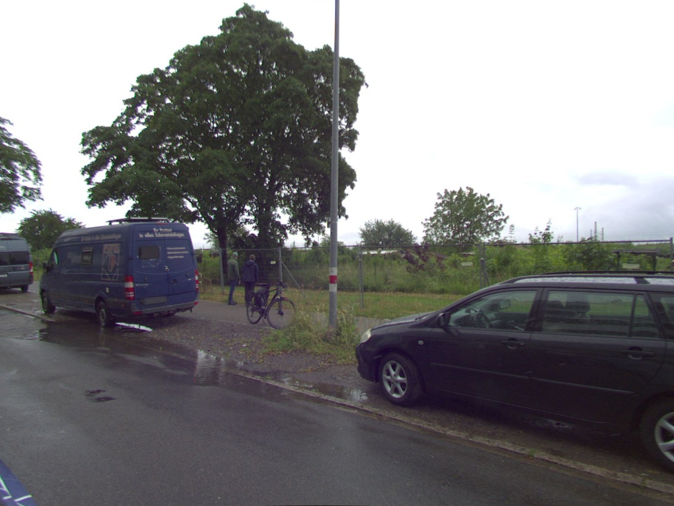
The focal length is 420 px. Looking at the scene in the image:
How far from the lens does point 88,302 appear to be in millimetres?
11009

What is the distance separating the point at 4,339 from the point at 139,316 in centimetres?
271

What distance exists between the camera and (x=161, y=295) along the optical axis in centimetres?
1015

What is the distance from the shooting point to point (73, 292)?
1159 centimetres

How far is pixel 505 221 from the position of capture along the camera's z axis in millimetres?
65250

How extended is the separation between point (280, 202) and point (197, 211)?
5494 mm

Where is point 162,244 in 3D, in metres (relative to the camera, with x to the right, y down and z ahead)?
(-4.34, -0.21, 10.30)

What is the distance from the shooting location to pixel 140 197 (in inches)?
888

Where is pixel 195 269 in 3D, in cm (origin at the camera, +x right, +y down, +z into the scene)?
(-376, 41, 1102)

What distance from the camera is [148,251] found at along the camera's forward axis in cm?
1018

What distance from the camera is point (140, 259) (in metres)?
9.97

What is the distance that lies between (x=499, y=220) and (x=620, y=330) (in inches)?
2595

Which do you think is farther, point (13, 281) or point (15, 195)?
point (15, 195)

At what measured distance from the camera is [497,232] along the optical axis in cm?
6799

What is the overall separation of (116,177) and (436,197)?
2009 inches

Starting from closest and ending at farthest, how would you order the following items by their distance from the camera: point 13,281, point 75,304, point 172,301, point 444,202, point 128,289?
point 128,289, point 172,301, point 75,304, point 13,281, point 444,202

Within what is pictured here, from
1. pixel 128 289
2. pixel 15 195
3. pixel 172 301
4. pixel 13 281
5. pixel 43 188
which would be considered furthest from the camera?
pixel 43 188

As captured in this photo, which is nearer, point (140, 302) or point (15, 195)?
point (140, 302)

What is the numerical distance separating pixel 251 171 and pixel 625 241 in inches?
738

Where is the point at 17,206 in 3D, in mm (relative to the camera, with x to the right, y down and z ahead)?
(-22301, -3122, 28505)

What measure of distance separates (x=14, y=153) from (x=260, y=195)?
61.4ft

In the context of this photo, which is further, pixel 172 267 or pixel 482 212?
pixel 482 212

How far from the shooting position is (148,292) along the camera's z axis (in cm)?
993
